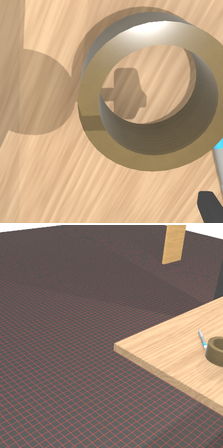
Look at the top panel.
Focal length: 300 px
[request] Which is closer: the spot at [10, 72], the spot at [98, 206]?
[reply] the spot at [10, 72]
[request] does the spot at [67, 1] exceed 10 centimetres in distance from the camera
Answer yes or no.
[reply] yes
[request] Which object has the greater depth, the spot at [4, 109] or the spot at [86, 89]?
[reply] the spot at [4, 109]
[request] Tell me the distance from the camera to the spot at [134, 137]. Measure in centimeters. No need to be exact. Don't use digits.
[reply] twenty-three centimetres
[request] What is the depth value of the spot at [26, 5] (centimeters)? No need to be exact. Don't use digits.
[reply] twenty-one centimetres
